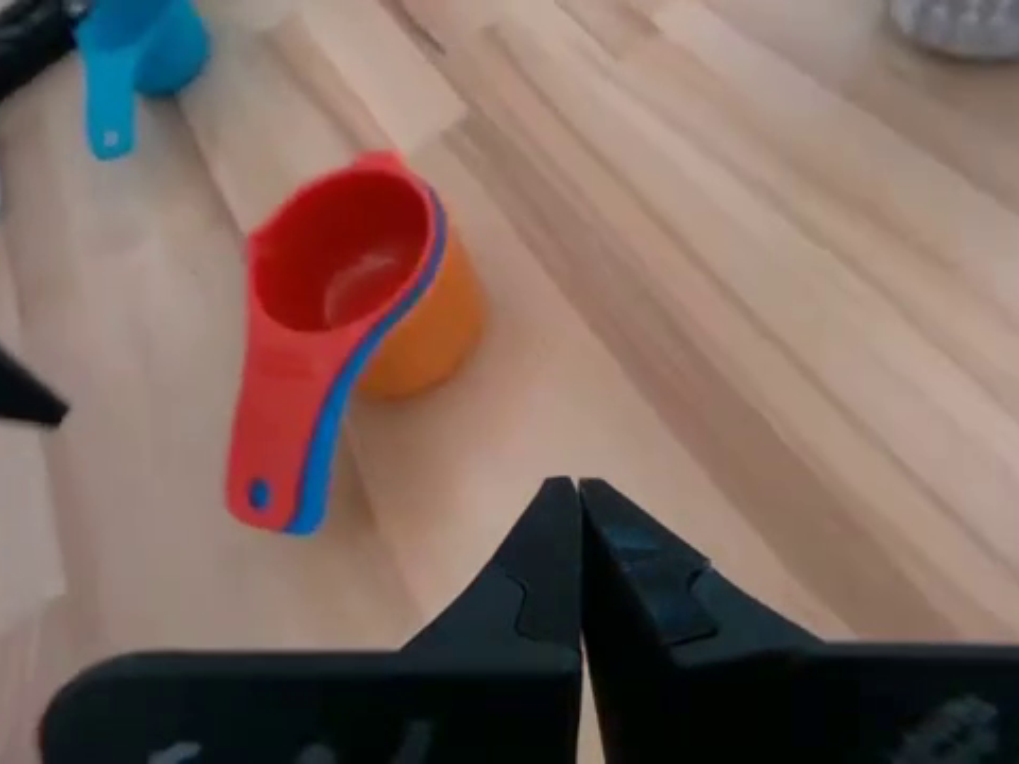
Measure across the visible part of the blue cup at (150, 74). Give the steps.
True size ≈ 6.8 cm
Opposite edges: (85, 82), (201, 68)
Size in pixels = √((201 - 85)² + (82 - 68)²) = 117 px
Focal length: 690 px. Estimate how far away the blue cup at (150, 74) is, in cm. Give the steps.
Depth = focal length · true size / size in pixels = 690 · 6.8 / 117 = 40.1 cm
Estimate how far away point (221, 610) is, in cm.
27.1
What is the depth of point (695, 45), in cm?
32.4
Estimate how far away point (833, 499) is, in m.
0.221
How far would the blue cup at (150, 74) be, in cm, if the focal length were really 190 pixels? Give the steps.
Depth = focal length · true size / size in pixels = 190 · 6.8 / 117 = 11.0 cm
